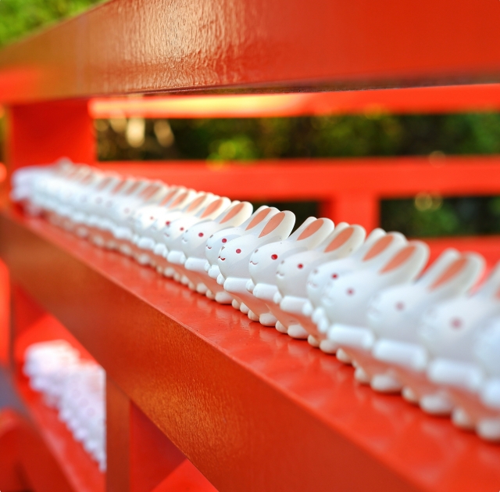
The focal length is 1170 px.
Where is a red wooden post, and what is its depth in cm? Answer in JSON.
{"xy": [49, 133], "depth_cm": 149.1}
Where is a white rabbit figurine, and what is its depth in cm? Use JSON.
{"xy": [409, 310], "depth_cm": 54.8}
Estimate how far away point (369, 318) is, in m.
0.559
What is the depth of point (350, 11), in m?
0.546
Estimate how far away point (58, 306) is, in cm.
106.9
